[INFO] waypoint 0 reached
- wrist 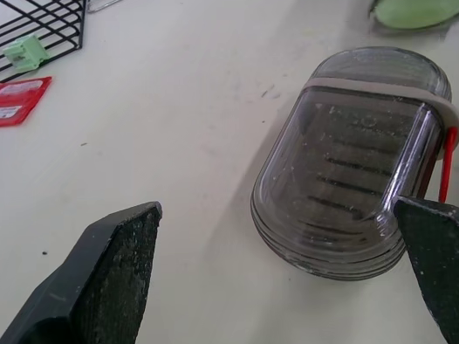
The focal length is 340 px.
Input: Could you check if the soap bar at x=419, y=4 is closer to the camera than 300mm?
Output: Yep.
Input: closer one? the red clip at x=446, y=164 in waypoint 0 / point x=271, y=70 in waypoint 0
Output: red clip at x=446, y=164 in waypoint 0
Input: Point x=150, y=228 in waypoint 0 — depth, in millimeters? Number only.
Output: 96
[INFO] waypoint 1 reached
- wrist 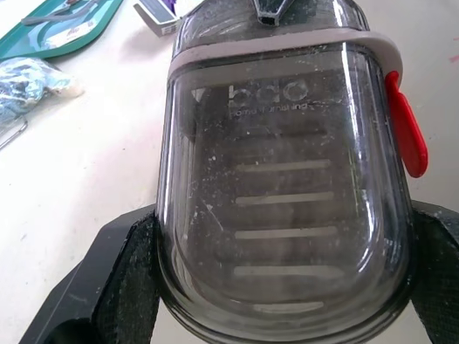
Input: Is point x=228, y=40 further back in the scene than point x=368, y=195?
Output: Yep.
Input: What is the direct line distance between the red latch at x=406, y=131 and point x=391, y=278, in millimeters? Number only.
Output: 38
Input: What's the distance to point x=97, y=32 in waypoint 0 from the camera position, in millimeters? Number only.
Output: 406
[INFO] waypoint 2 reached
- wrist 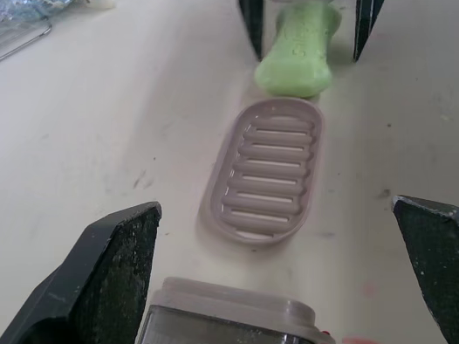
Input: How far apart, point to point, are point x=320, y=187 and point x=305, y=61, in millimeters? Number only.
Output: 82
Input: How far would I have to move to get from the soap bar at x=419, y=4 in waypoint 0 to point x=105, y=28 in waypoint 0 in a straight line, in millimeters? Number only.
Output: 337
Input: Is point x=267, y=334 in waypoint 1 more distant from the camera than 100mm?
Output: Nope.
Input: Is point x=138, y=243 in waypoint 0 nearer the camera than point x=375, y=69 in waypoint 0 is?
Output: Yep.
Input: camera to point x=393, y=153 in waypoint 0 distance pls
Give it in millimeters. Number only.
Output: 128
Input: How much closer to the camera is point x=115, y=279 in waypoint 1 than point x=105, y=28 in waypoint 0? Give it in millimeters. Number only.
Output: 340
